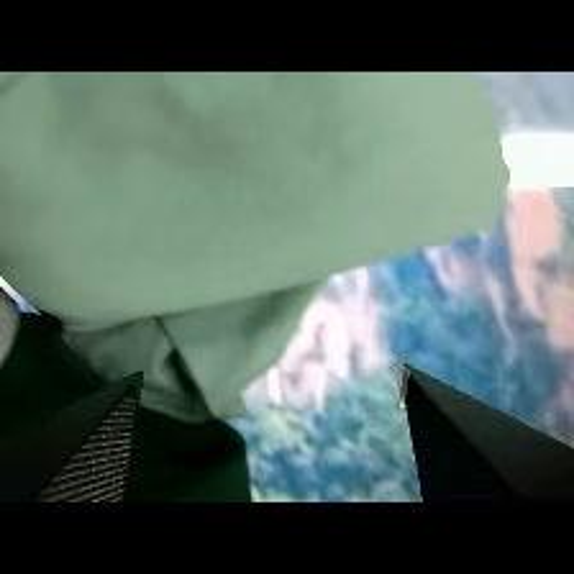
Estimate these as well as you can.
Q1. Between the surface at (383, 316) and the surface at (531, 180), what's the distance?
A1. Approximately 3.5 in.

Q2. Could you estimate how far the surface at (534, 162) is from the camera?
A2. Approximately 10.7 in.

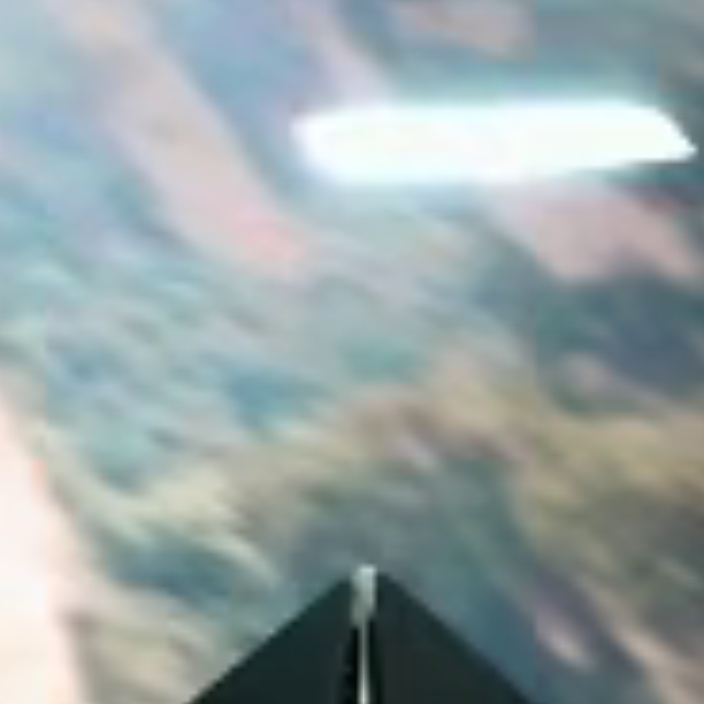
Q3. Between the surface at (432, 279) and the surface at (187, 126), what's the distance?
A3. Approximately 3.5 in.

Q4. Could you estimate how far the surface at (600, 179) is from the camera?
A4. Approximately 25.4 in.

